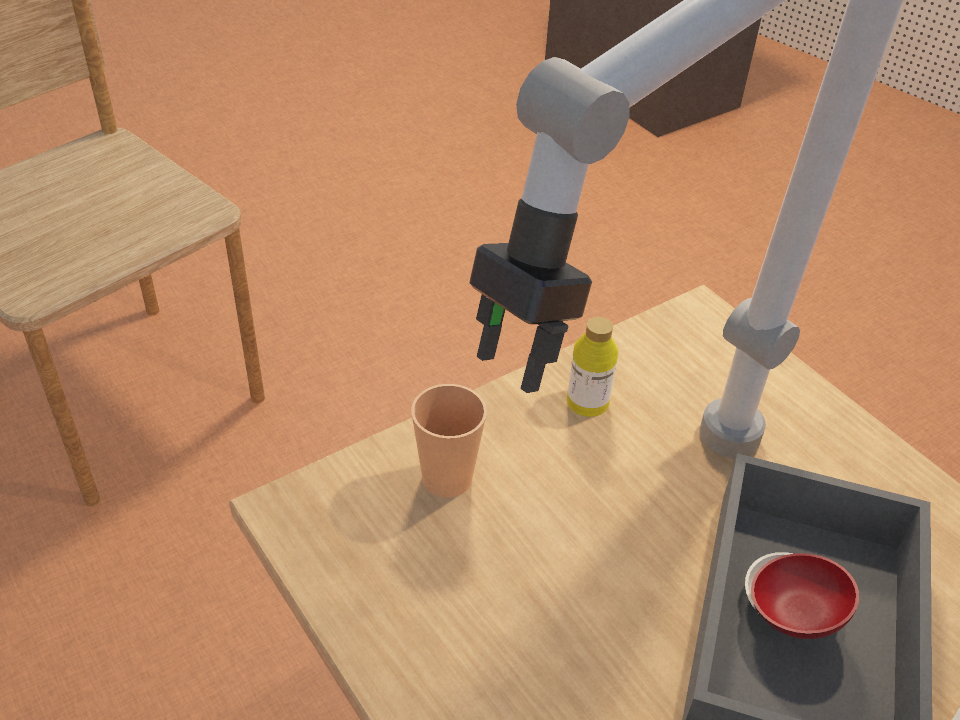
depth of pixel (826, 493)	1.080m
the cup located at (448, 453) z-depth	1.068m
the bottle located at (593, 369) camera depth	1.177m
3D dist the cup located at (448, 453) to pixel (240, 677)	0.793m
farther from lens, pixel (225, 499) or pixel (766, 493)	pixel (225, 499)
line length pixel (225, 499) to the bottle located at (593, 369)	0.981m
camera-to-pixel (277, 38) distance	3.259m
